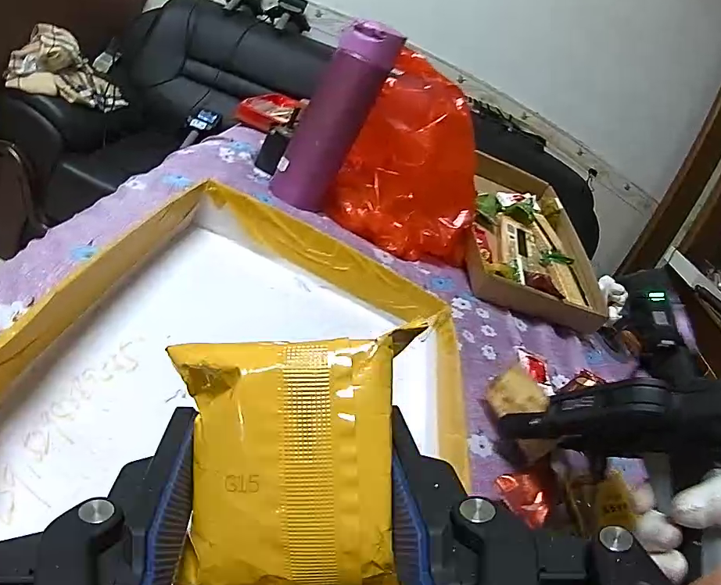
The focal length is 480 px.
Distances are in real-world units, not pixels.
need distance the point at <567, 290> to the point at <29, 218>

About 128.9 centimeters.

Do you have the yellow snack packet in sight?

Yep.

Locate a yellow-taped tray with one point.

<183, 319>

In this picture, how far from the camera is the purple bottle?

About 47.2 centimeters.

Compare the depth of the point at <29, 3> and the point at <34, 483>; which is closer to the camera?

The point at <34, 483>.

